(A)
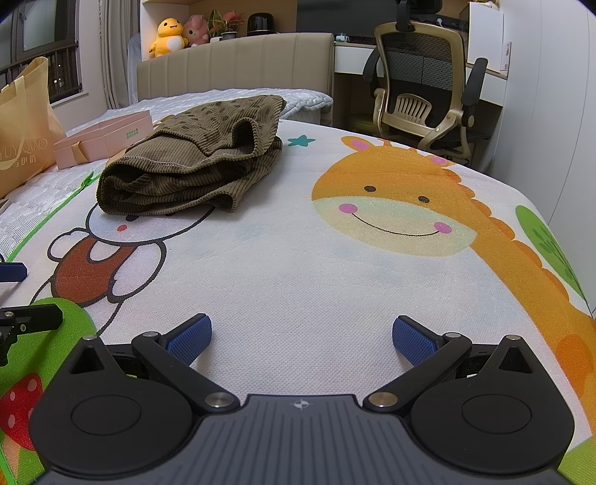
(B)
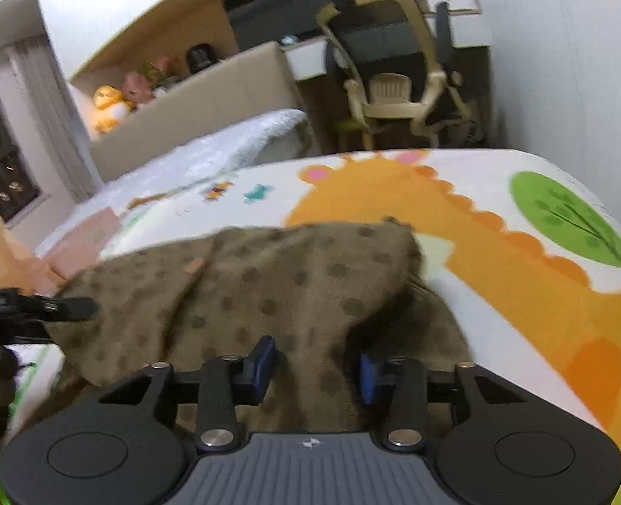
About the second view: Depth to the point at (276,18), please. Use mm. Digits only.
1353

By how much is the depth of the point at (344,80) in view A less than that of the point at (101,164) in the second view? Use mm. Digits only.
559

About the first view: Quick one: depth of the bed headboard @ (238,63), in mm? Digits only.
1187

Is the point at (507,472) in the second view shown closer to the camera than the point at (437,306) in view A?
Yes

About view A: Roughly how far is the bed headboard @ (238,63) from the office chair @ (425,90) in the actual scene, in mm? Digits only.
936

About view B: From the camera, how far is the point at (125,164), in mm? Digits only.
1716

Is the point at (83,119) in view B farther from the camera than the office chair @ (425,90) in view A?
Yes

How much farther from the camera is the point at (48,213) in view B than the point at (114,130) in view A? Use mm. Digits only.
1426

